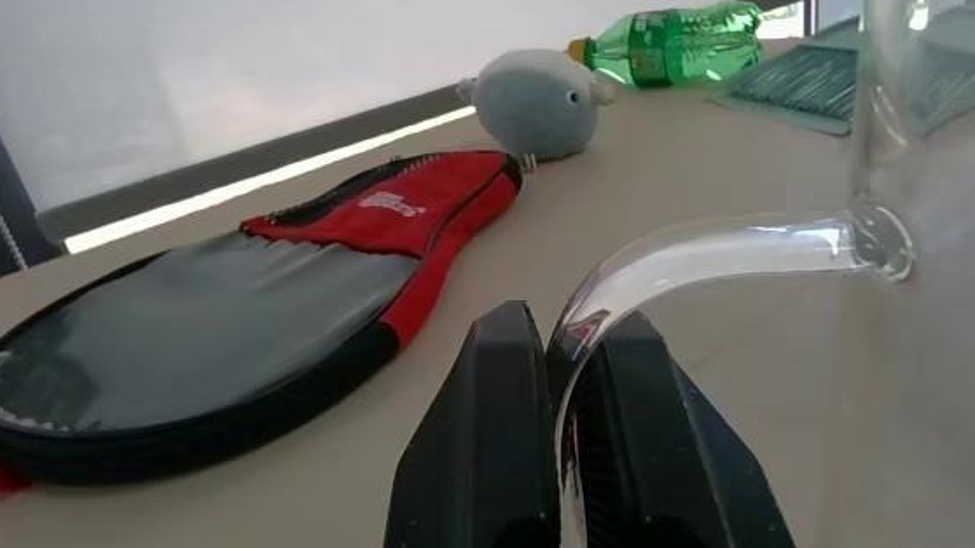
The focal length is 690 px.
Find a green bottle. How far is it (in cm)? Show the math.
Position in the image: (671, 46)
Edges: (662, 11), (671, 84)
Size in the image = √((671 − 662)² + (84 − 11)²) = 74 px
Physical size ≈ 5.9 cm
Depth = focal length × physical size / size in the image = 690 × 5.9 / 74 = 55.0 cm
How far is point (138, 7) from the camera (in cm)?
59.0
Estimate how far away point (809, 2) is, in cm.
115.6
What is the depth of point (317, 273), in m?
0.312
